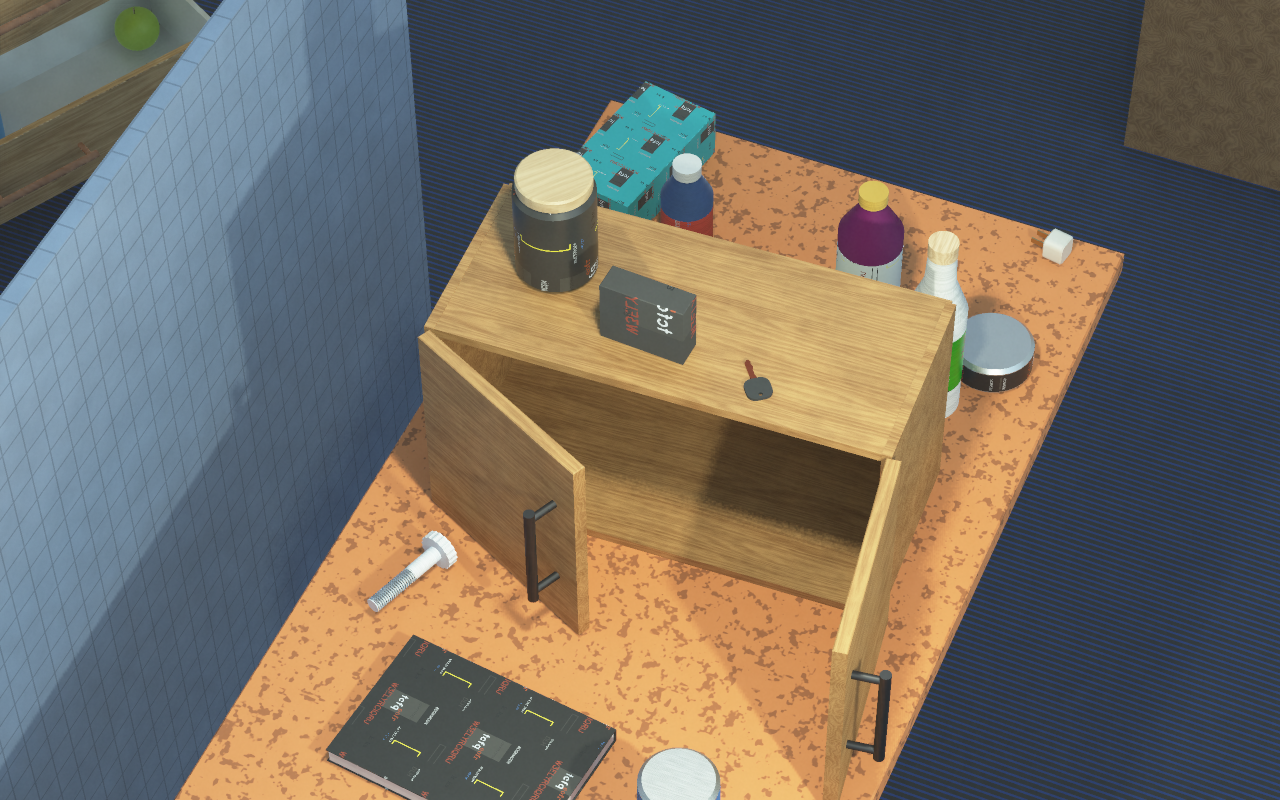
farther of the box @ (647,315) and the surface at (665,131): the surface at (665,131)
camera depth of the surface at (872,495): 323 centimetres
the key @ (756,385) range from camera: 301 centimetres
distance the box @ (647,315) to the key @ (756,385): 12 centimetres
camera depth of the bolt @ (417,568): 316 centimetres
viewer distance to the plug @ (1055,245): 343 centimetres
